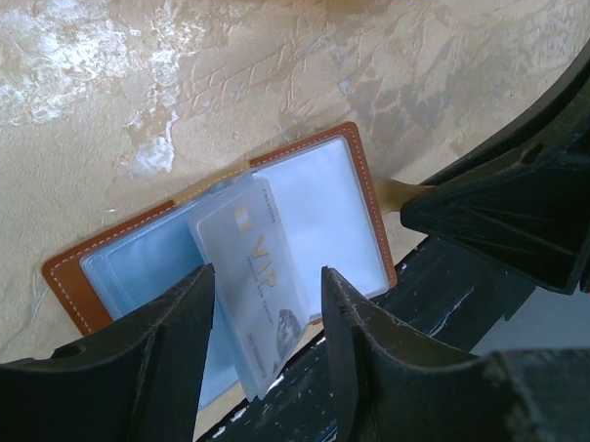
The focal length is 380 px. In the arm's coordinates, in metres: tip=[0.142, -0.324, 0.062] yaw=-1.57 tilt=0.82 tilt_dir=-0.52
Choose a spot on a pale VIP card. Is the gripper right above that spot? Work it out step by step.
Pale VIP card: at (240, 234)
Going straight down, the gripper lands at: (246, 260)
Error right in the image ≈ -0.002 m
Error up in the image ≈ 0.011 m
Image right, in the arm's axes = (cos(yaw), sin(yaw)) = (cos(-1.57), sin(-1.57)) = (0.001, -1.000)
Image up, in the arm's axes = (-sin(yaw), cos(yaw)) = (1.000, 0.001)
Move = error right × image right + error up × image up = -0.002 × (0.001, -1.000) + 0.011 × (1.000, 0.001) = (0.011, 0.002) m
New position = tip + move = (0.142, -0.324) + (0.011, 0.002) = (0.153, -0.322) m
Distance to move = √(0.011² + 0.002²) = 0.011 m
Lined up (within 0.02 m)? 0.011 < 0.02, so yes
